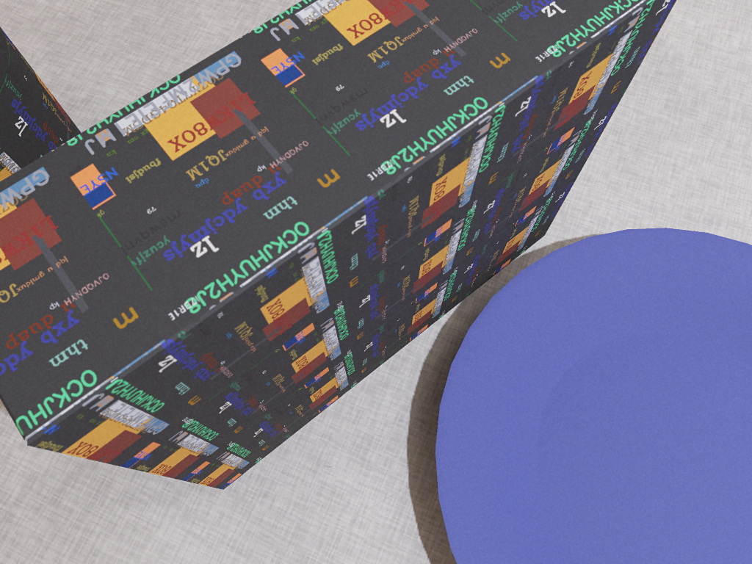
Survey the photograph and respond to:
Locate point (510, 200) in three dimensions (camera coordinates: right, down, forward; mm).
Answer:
(49, -29, 224)

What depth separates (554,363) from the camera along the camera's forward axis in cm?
29.1

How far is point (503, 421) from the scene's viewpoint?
27.7 centimetres

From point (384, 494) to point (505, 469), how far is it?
5.5 centimetres

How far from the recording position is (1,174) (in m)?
0.257

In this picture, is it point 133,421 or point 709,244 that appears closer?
point 133,421

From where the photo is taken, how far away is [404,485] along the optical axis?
0.278m

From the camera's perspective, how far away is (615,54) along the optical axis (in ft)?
0.586

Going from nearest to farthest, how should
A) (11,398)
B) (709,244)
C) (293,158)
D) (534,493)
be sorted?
1. (11,398)
2. (293,158)
3. (534,493)
4. (709,244)

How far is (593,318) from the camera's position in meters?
0.297

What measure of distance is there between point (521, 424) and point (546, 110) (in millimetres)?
155

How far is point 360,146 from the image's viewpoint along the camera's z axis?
14.8 centimetres

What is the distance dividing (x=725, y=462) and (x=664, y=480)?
2.9 centimetres

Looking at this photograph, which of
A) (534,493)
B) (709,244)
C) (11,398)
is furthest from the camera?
(709,244)

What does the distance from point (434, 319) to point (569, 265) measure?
0.069m

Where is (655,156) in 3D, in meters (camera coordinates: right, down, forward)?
(0.153, -0.069, 0.339)

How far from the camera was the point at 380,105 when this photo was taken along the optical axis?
0.152m

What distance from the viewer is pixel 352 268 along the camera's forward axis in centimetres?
16.9

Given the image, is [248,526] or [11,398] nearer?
[11,398]

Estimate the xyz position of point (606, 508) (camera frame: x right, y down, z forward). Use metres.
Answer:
(0.100, 0.099, 0.270)

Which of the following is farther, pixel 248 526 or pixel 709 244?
pixel 709 244

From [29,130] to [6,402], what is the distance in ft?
0.574
